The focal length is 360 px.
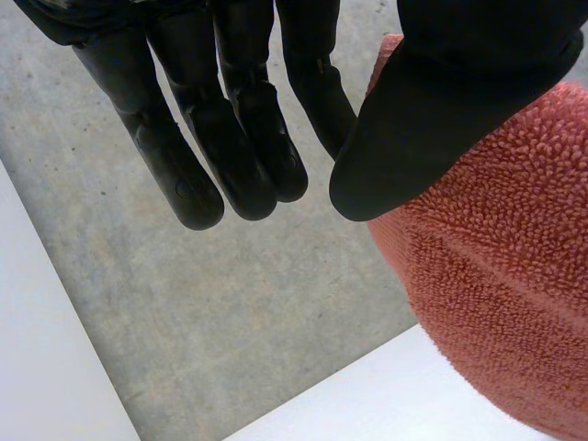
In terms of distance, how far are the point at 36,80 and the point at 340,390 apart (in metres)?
0.73

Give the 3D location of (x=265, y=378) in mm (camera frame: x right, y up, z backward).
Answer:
(-52, -269, -624)

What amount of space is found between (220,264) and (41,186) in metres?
0.33

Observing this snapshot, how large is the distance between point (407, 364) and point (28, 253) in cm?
60.3

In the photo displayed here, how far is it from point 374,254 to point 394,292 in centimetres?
7.9

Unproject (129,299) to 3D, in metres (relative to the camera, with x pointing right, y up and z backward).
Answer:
(-0.283, -0.129, -0.612)

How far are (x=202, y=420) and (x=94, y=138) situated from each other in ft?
1.71

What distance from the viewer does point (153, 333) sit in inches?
24.08

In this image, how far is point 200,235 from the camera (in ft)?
2.08

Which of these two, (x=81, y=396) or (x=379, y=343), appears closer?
(x=81, y=396)

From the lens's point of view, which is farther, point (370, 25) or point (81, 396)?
point (370, 25)

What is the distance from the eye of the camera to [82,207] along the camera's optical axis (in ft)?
2.02

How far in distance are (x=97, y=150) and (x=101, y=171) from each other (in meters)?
0.04

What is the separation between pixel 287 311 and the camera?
638 mm

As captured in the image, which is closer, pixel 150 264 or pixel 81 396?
pixel 81 396

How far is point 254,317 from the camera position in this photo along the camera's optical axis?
24.86 inches

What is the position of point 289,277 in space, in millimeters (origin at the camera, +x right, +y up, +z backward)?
(-9, -97, -643)

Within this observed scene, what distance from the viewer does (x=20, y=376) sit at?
0.43 m

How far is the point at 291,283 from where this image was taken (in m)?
0.64

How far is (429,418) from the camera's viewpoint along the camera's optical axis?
0.39 meters

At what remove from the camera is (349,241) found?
66.1 centimetres
